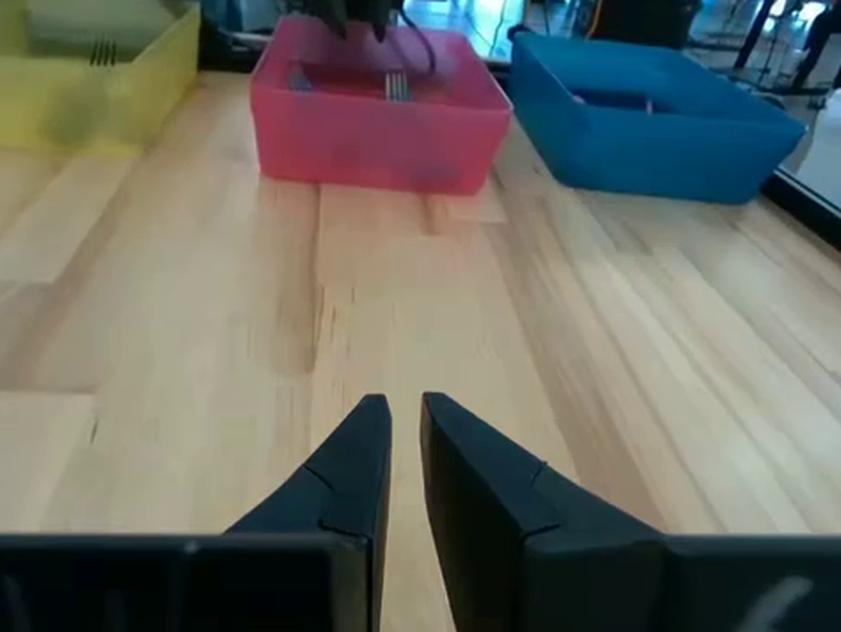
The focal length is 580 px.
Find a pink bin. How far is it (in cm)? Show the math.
Location: (343, 135)
Edge pixels: (252, 94), (508, 118)
Size in the image = √((508 - 252)² + (118 - 94)²) = 257 px
Physical size ≈ 17.5 cm
Depth = focal length · physical size / size in the image = 580 · 17.5 / 257 = 39.5 cm
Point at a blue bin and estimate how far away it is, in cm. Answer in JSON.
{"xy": [669, 135], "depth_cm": 43.3}
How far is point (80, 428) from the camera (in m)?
0.23
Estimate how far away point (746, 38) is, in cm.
402.0
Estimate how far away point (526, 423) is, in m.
0.25
